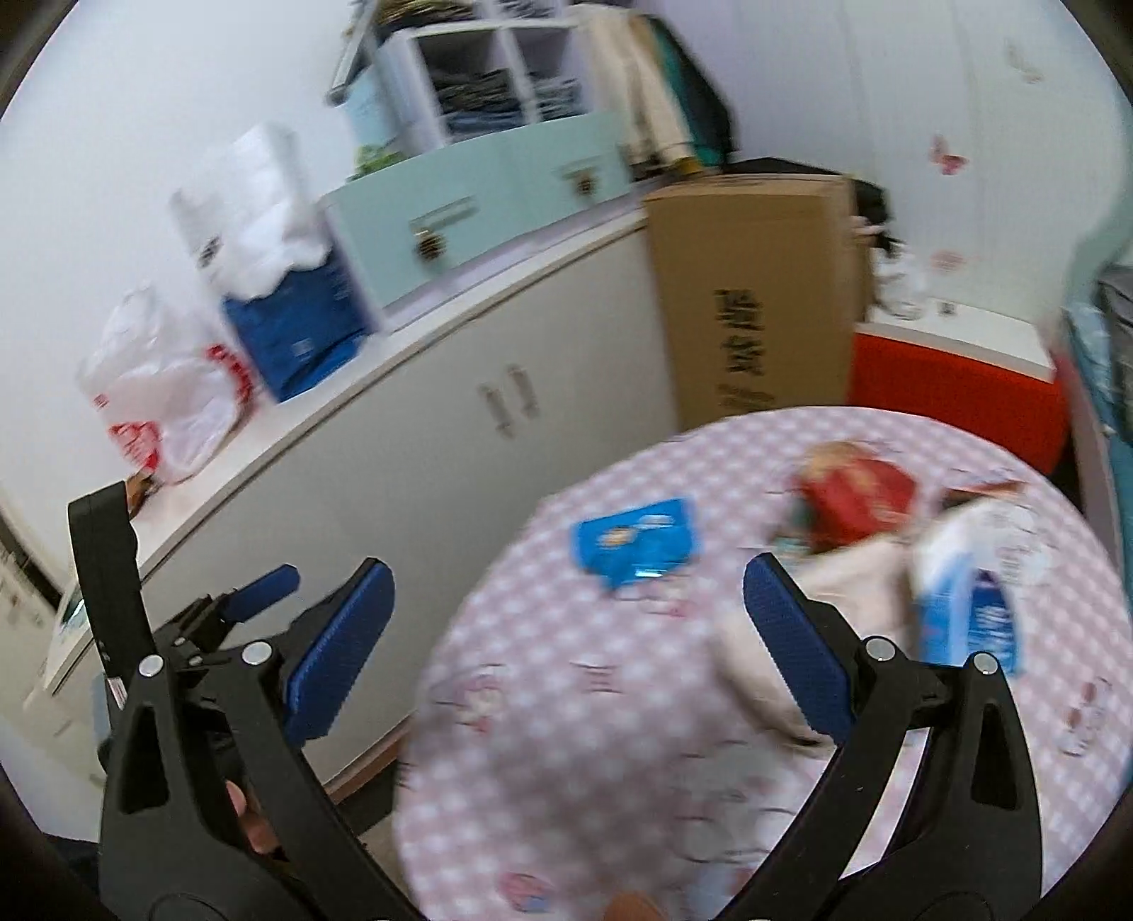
**need distance the blue wrapper at pixel <633, 542> to the pink checked cloth at pixel <566, 743>
[cm] No need to be exact. Tell me briefly.**
It comes to 15 centimeters.

**The blue wrapper at pixel <633, 542>, length end to end? [cm] No need to be exact. Tell me briefly.**
9 centimeters.

**What's the depth of the red packet at pixel <857, 496> in this frame? [cm] No need to be exact. Tell me briefly.**
The camera is 22 centimeters from the red packet at pixel <857, 496>.

**How much distance separates the camera from the blue wrapper at pixel <633, 542>? [cm] No need to be exact. Tell me briefly.**
Around 30 centimeters.

**How far into the scene is the pink checked cloth at pixel <566, 743>, counting from the camera? [cm] No need to be exact. Tell me briefly.**
It's 21 centimeters away.

